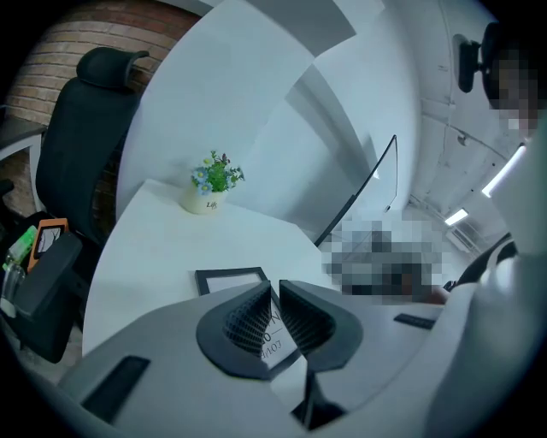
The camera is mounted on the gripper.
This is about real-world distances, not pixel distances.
As the crow flies, the point at (208,245) to the point at (243,130) is 39 cm.
Measured in 3D, the distance from the point at (291,254) to the point at (364,212) is 95 cm.
In this photo, of the point at (301,318) and the point at (364,212), the more distant one is the point at (364,212).
The depth at the point at (307,223) is 121 cm.
Seen from the camera, the point at (208,245) lies at a depth of 28 cm.
From the viewpoint of this photo, the point at (215,195) is 35 cm away.
